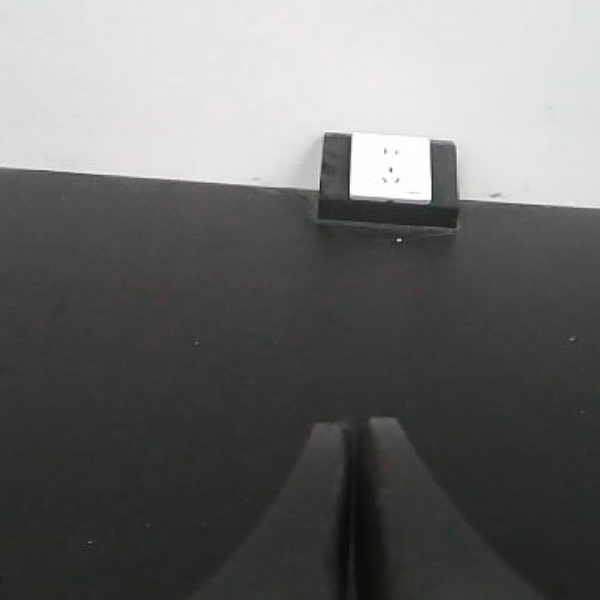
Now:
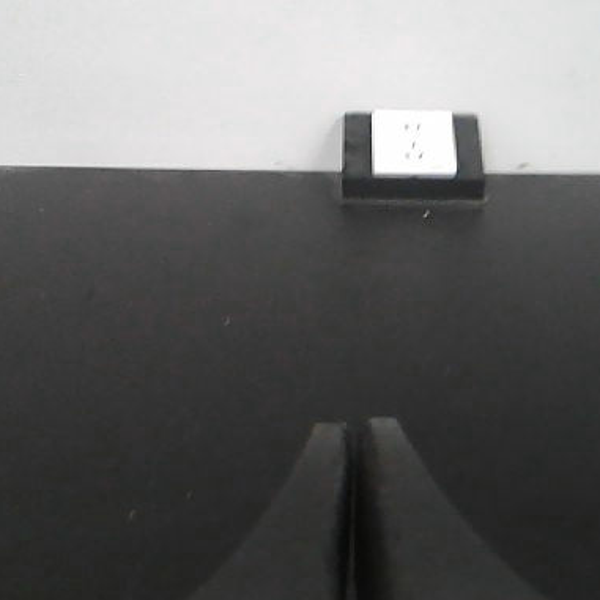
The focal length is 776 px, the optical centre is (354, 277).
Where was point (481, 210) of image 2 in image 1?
[453, 237]
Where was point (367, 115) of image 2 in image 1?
[347, 137]
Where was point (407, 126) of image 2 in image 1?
[385, 151]
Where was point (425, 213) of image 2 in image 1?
[399, 238]
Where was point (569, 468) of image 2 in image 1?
[529, 503]
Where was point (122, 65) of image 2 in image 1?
[105, 73]
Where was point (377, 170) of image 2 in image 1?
[354, 193]
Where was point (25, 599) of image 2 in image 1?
out of view
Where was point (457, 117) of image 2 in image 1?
[435, 144]
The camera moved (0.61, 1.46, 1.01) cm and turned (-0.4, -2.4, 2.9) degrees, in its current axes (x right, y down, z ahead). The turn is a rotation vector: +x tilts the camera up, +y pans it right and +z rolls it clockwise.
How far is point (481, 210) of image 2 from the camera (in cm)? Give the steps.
Same point in image 1: (453, 237)
Lens distortion: small
Without the rotation = (453, 237) rotated by (0.4, 2.4, -2.9) degrees = (484, 225)
Parallax in y = 225 - 210 = 15 px
Pixels from centre = 225 - 277 = -52 px
Depth = (focal length * move down - pixels from centre * move ahead) / parallax = (776 * 1.46 - (-52) * 1.01) / 15 = (1132.96 - (-52.52)) / 15 = 1185.48 / 15 = 79.0 cm
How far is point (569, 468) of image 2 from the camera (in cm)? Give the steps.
Same point in image 1: (529, 503)
Lens distortion: small
Without the rotation = (529, 503) rotated by (0.4, 2.4, -2.9) degrees = (574, 489)
Parallax in y = 489 - 468 = 21 px
Pixels from centre = 489 - 277 = 212 px
Depth = (focal length * move down - pixels from centre * move ahead) / parallax = (776 * 1.46 - 212 * 1.01) / 21 = (1132.96 - 214.12) / 21 = 918.84 / 21 = 43.8 cm
